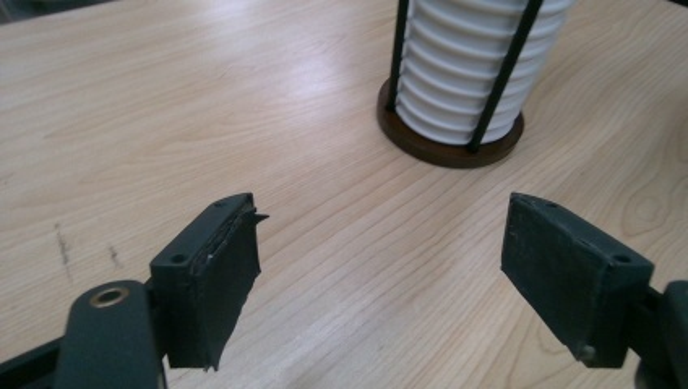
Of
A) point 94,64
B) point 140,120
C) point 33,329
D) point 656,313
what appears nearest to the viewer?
point 656,313

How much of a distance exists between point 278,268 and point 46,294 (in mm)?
112

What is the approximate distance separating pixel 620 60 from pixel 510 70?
0.24 meters

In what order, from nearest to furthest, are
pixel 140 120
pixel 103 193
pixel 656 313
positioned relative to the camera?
pixel 656 313, pixel 103 193, pixel 140 120

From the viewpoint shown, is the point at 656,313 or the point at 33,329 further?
the point at 33,329

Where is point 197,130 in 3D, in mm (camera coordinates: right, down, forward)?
(-104, -45, 248)

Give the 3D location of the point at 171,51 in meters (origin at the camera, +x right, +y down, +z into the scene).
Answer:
(-0.153, -0.127, 0.309)

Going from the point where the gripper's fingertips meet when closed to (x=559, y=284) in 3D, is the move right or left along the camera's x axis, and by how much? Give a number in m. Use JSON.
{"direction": "right", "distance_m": 0.038}

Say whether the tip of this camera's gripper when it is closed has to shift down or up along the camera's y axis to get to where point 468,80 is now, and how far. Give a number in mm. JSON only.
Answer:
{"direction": "up", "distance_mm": 72}

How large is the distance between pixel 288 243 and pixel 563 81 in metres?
0.28

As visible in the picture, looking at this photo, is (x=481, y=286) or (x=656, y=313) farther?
(x=481, y=286)

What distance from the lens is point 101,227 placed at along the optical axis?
0.20m

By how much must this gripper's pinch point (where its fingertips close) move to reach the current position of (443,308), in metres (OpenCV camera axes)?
(0.040, 0.050, 0.063)

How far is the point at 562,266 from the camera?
2.99 inches

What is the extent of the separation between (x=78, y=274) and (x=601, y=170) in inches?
12.78

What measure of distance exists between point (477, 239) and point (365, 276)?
7.0cm

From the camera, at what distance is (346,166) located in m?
0.23

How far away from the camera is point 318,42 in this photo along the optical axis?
0.33 m

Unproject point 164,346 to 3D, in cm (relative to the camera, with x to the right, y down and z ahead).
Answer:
(-3.6, 3.0, 6.9)

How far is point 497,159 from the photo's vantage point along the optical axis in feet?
0.78

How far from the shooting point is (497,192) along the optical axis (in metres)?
0.23

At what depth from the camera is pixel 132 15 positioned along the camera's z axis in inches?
13.61

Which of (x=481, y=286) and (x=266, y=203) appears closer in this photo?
(x=481, y=286)

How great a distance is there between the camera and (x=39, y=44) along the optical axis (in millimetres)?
306

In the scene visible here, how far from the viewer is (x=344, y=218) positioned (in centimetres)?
20.8

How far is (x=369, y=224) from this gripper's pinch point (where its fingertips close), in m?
0.09

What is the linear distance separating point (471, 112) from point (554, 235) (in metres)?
0.15
